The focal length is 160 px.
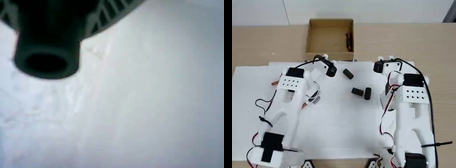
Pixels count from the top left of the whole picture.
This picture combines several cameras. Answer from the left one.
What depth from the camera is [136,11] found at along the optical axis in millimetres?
169

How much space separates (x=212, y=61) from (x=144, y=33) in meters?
0.09

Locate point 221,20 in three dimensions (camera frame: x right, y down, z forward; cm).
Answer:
(12.1, -6.7, 17.3)

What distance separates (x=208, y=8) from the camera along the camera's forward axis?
168 mm

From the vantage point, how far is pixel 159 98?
8.36 inches

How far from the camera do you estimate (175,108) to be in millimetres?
217

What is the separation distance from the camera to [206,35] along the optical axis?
0.18 meters

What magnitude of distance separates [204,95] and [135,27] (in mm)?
127

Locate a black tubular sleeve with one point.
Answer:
(45, 61)

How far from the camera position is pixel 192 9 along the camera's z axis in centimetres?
16.9

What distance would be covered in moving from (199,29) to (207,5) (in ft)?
0.08

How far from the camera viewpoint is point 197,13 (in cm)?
17.0

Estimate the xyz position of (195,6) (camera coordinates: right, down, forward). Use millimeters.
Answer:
(90, -79, 168)

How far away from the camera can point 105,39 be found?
181 millimetres

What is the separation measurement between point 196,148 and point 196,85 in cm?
10.7
